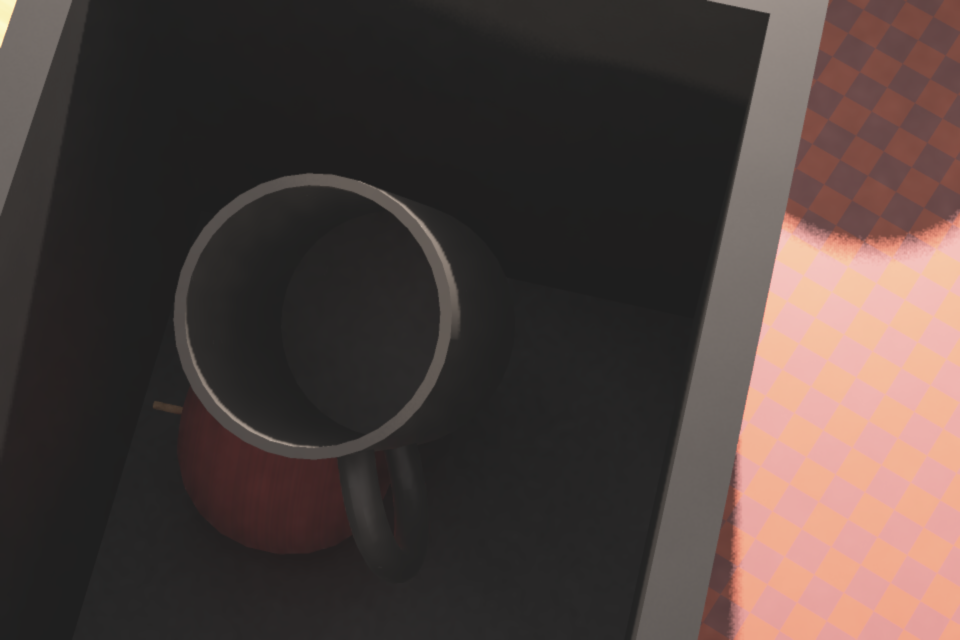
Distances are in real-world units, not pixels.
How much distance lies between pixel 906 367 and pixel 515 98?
0.647 feet

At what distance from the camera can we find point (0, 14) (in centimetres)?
152.7

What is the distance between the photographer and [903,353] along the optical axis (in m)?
0.803

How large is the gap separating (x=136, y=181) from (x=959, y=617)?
0.979ft

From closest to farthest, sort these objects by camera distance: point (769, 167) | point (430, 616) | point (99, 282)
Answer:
point (769, 167) < point (99, 282) < point (430, 616)

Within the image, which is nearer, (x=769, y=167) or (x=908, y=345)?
(x=769, y=167)

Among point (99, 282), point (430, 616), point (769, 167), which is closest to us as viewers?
point (769, 167)

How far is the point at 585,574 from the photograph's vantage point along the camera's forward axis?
772 millimetres

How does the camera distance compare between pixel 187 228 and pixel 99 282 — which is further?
pixel 187 228

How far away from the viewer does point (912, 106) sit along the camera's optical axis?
83.6cm

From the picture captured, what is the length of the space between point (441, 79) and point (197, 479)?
14.7 cm

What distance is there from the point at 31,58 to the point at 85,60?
1.27 inches

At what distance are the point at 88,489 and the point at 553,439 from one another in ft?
0.507

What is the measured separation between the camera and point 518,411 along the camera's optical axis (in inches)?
31.17

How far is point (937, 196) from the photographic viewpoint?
82.3cm

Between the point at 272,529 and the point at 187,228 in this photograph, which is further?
the point at 187,228

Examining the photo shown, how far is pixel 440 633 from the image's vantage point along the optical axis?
765mm

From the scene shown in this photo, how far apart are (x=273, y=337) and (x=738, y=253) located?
0.177 m

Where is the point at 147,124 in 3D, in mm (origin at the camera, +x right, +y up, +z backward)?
(-99, 58, -711)

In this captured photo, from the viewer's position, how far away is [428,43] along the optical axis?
0.660 meters

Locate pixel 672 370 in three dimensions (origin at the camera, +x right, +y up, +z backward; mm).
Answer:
(65, -17, -797)

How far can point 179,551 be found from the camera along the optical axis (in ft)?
2.539

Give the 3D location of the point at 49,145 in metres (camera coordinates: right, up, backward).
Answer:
(-0.110, 0.045, -0.610)
